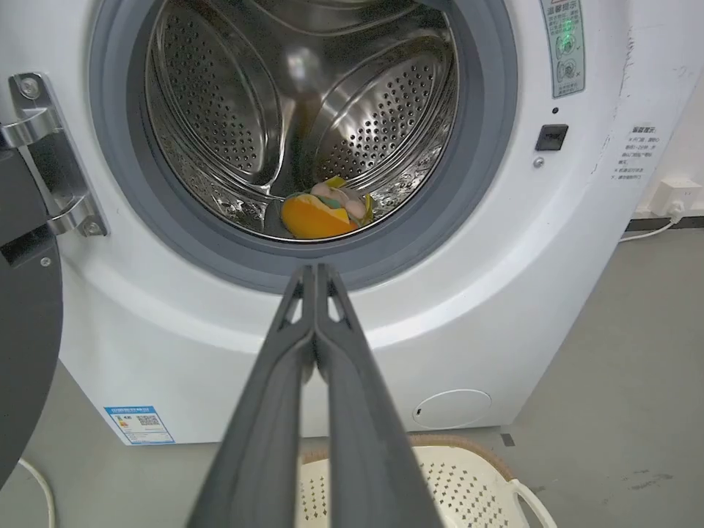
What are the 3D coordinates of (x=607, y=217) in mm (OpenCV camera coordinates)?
(246, -45, 358)

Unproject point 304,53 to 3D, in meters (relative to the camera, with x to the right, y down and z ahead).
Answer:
(-0.077, -0.344, 0.592)

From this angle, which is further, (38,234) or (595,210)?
(595,210)

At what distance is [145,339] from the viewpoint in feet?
1.340

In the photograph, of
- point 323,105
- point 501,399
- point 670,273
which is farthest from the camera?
point 670,273

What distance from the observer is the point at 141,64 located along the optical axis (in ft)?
0.941

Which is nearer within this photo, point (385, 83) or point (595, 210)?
point (595, 210)

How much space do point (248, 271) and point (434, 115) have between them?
446mm

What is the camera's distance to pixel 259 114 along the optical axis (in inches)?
25.35

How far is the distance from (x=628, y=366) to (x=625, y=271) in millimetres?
338

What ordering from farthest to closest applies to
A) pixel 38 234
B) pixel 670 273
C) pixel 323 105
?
pixel 670 273
pixel 323 105
pixel 38 234

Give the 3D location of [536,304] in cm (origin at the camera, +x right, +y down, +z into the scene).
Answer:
(21.0, 4.7, 42.0)

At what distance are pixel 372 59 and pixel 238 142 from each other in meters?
0.275

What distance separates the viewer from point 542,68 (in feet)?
0.967

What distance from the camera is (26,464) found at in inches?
20.47

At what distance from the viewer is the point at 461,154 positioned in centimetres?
34.8

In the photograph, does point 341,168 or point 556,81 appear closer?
point 556,81

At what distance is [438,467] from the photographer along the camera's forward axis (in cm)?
45.6

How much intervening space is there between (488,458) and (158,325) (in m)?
0.419

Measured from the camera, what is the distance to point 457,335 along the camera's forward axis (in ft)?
1.435

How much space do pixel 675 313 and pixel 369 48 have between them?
89.7 cm

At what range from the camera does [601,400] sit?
0.668 metres

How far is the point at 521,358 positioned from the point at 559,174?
248 millimetres
